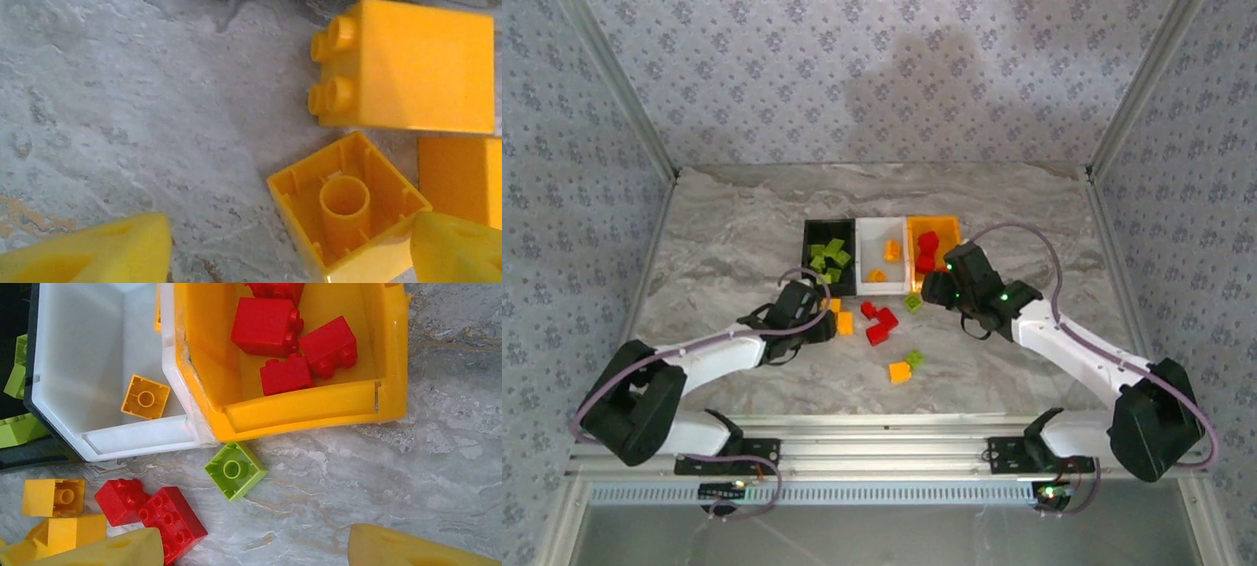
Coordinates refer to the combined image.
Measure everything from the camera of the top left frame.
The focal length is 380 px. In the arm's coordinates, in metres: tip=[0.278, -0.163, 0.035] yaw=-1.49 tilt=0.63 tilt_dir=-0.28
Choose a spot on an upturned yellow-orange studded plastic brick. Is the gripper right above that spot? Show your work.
Upturned yellow-orange studded plastic brick: at (348, 223)
Going straight down, the gripper lands at: (274, 219)
Error right in the picture ≈ 0.014 m
Error up in the picture ≈ 0.003 m
Picture right, in the arm's axes = (cos(yaw), sin(yaw)) = (cos(-1.49), sin(-1.49)) = (0.081, -0.997)
Picture up, in the arm's axes = (-sin(yaw), cos(yaw)) = (0.997, 0.081)
Move = error right × picture right + error up × picture up = 0.014 × (0.081, -0.997) + 0.003 × (0.997, 0.081) = (0.004, -0.014) m
Target = tip + move = (0.278, -0.163) + (0.004, -0.014) = (0.282, -0.177) m
Distance to move = √(0.004² + (-0.014)²) = 0.015 m
Lined up (within 0.02 m)? 0.015 < 0.02, so yes
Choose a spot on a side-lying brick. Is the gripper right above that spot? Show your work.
Side-lying brick: at (416, 66)
Going straight down, the gripper lands at: (274, 219)
Error right in the picture ≈ 0.029 m
Error up in the picture ≈ 0.041 m
Picture right, in the arm's axes = (cos(yaw), sin(yaw)) = (cos(-1.49), sin(-1.49)) = (0.081, -0.997)
Picture up, in the arm's axes = (-sin(yaw), cos(yaw)) = (0.997, 0.081)
Move = error right × picture right + error up × picture up = 0.029 × (0.081, -0.997) + 0.041 × (0.997, 0.081) = (0.043, -0.026) m
Target = tip + move = (0.278, -0.163) + (0.043, -0.026) = (0.321, -0.189) m
Distance to move = √(0.043² + (-0.026)²) = 0.050 m
Lined up (within 0.02 m)? 0.050 ≥ 0.02, so no
